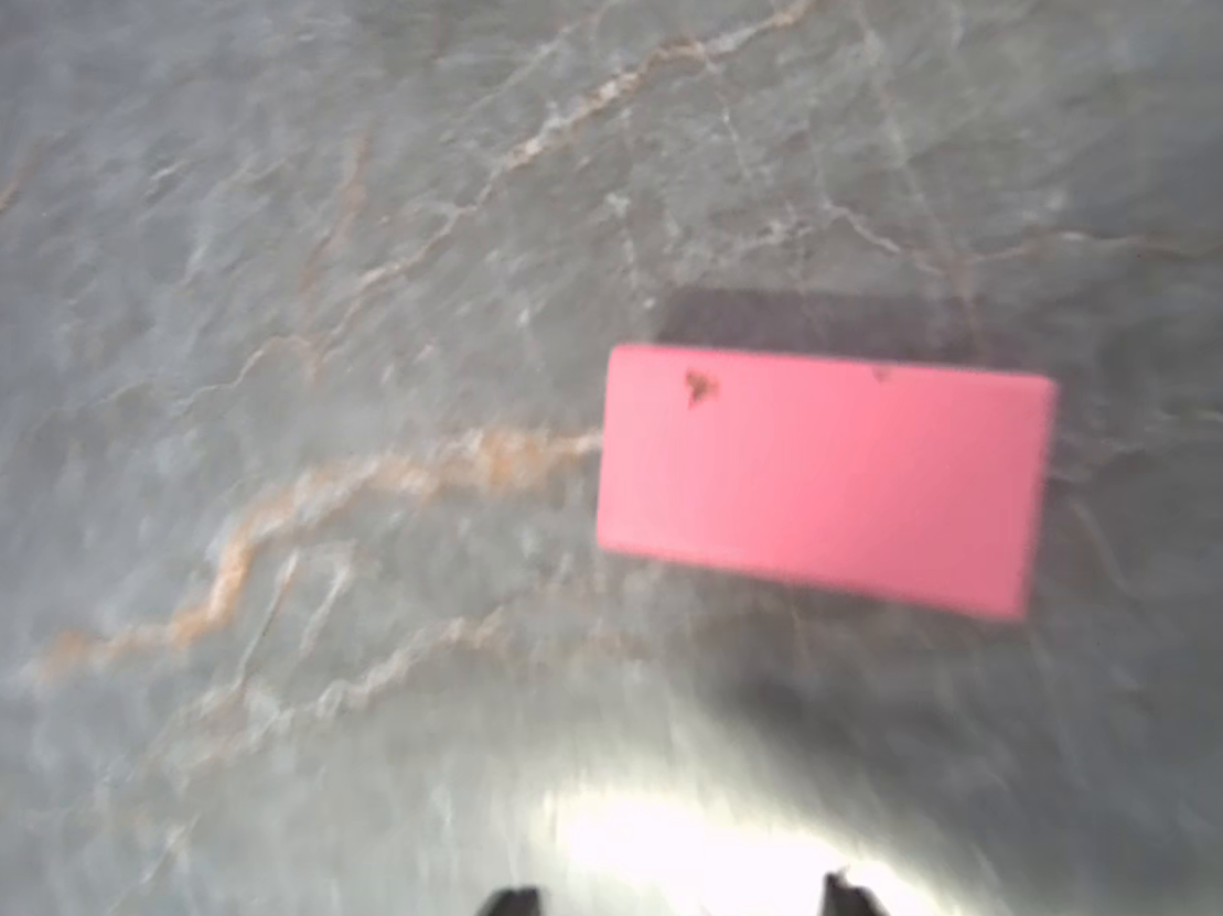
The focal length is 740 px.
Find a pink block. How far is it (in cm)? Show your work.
Pixel: (856, 476)
Endpoints: (604, 451), (1040, 499)
Apparent size = √((1040 − 604)² + (499 − 451)²) = 439 px
True size ≈ 6.0 cm
Distance = focal length × true size ÷ apparent size = 740 × 6.0 ÷ 439 = 10.1 cm
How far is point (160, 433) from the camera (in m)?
0.166
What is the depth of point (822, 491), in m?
0.102
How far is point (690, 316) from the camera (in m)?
0.121
